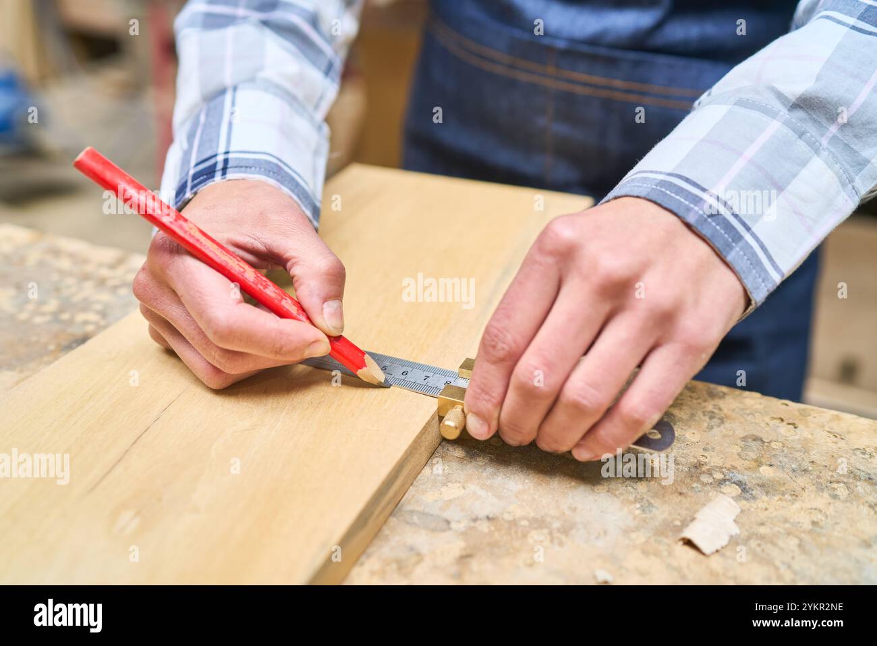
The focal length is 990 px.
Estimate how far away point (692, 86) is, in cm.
57.4
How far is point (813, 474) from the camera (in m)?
0.43
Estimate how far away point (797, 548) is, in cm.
39.6
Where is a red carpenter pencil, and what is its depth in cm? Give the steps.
Pixel: (215, 254)
Opposite edges: (81, 154), (383, 379)
Apparent size = √((383 - 81)² + (379 - 154)²) = 377 px
Physical size ≈ 16.2 cm
Depth = focal length · physical size / apparent size = 990 · 16.2 / 377 = 42.5 cm
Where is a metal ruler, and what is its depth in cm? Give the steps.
Pixel: (444, 379)
Opposite edges: (301, 362), (672, 439)
Apparent size = √((672 - 301)² + (439 - 362)²) = 379 px
Physical size ≈ 17.2 cm
Depth = focal length · physical size / apparent size = 990 · 17.2 / 379 = 44.9 cm
